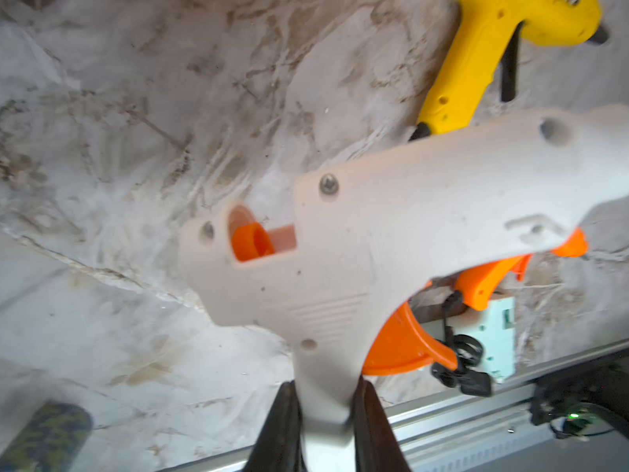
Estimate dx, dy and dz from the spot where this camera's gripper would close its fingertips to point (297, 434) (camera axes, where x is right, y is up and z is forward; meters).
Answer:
(-0.009, 0.000, -0.018)

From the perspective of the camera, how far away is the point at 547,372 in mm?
307

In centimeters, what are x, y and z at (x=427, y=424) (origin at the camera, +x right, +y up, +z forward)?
(13.0, -20.1, 28.8)

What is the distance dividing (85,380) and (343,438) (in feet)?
0.694

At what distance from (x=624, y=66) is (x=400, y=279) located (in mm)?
314

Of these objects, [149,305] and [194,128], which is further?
[149,305]

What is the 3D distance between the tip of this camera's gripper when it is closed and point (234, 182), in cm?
13.4

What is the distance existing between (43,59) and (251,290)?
6.93 inches

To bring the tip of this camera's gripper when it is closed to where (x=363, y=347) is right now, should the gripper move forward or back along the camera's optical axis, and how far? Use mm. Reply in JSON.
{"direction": "back", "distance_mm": 24}

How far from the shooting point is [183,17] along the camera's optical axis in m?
0.151

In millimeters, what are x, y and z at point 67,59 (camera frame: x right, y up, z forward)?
(-128, 86, 147)

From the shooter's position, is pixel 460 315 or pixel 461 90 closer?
pixel 461 90

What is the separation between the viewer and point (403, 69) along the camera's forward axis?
0.590 ft

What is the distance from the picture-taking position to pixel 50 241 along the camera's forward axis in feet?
0.552

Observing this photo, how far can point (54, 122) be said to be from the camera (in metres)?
0.153

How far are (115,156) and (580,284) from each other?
0.433 meters

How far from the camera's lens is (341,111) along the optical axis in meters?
0.179

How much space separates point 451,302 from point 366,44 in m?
0.193

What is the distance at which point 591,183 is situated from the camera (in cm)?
4.9

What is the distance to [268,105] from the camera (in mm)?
170

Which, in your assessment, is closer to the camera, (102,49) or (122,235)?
(102,49)

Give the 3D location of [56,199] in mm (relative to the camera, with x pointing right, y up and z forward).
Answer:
(-150, 20, 163)

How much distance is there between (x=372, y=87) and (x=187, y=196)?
0.139 metres

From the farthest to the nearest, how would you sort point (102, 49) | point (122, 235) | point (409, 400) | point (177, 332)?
point (409, 400)
point (177, 332)
point (122, 235)
point (102, 49)

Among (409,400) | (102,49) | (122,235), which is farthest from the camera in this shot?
(409,400)

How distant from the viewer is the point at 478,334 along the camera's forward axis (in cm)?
22.8

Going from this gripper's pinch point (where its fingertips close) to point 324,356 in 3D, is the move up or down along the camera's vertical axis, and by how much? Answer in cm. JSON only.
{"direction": "up", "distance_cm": 2.3}
